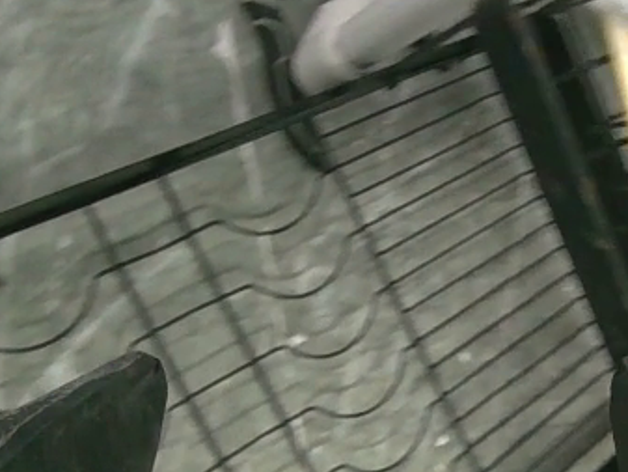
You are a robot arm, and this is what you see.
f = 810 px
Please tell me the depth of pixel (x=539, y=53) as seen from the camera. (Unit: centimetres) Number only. 21.2
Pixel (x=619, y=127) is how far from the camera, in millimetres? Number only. 200
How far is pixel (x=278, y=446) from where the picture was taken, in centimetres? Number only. 42.9
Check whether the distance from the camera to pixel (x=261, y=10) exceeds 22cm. Yes.
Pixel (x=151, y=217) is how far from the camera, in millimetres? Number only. 419
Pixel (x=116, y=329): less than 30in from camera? Yes.
